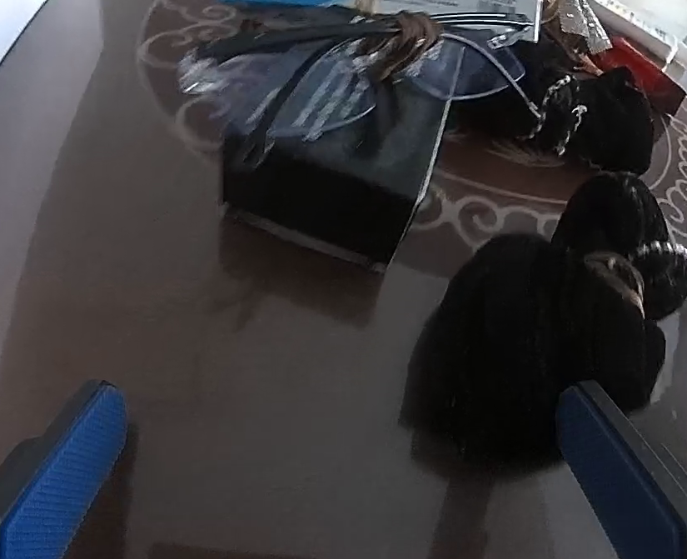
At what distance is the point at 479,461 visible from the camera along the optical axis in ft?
0.430

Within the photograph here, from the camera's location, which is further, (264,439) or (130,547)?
(264,439)

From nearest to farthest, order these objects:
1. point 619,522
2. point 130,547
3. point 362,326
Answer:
1. point 619,522
2. point 130,547
3. point 362,326

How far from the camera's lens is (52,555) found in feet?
0.231

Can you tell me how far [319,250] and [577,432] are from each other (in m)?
0.095

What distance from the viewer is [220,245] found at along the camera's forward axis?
0.158 metres

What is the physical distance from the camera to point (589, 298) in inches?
4.79

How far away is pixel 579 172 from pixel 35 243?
0.225 meters

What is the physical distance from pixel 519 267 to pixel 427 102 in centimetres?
6.7

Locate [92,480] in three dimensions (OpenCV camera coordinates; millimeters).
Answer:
(-52, 43, 92)

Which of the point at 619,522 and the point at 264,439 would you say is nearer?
the point at 619,522

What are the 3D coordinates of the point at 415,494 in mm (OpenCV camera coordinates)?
(18, 55, 123)

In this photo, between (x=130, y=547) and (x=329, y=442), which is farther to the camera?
(x=329, y=442)

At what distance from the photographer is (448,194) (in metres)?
0.190

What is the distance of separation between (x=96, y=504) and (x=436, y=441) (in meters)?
0.089

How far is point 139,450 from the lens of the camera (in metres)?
0.117

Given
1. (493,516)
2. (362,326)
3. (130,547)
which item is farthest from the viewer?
(362,326)

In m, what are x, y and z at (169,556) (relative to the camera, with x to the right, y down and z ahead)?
(-0.040, 0.066, 0.103)

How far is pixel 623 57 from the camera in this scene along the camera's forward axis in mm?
264

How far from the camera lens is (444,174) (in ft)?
0.646

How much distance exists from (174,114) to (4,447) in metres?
0.140

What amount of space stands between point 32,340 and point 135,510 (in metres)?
0.057

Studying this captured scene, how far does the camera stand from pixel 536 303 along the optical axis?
12.1 centimetres
